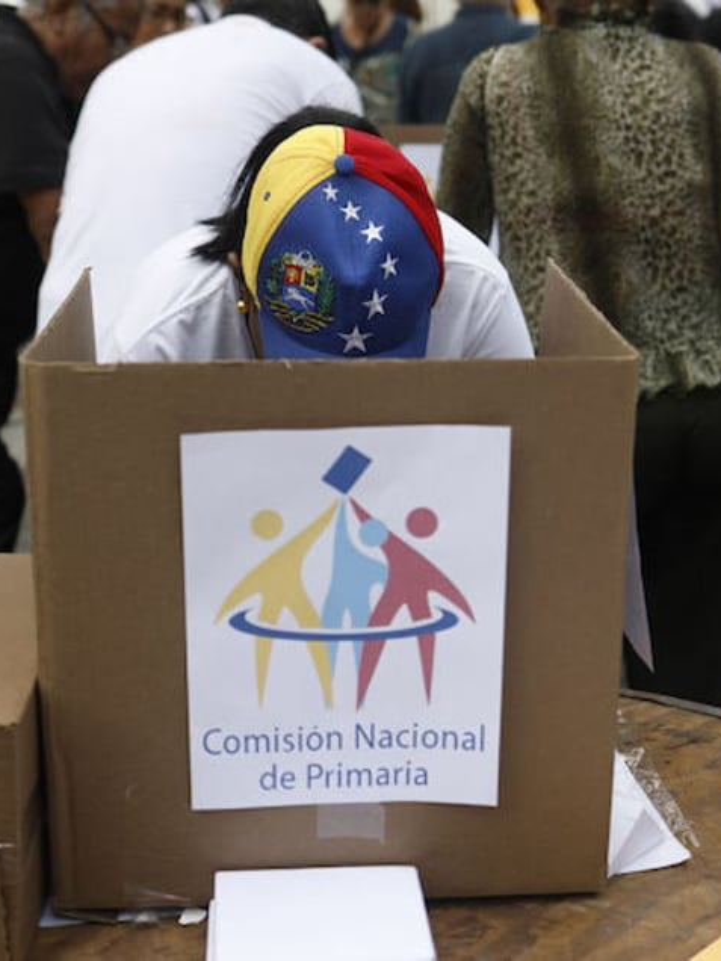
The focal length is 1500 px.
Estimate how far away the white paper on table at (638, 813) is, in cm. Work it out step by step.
Edge pixels: (618, 751), (617, 876)
True span ≈ 11.0 cm
Span in pixels = √((618 - 617)² + (876 - 751)²) = 125 px
Depth = focal length · true span / span in pixels = 1500 · 11.0 / 125 = 132.0 cm
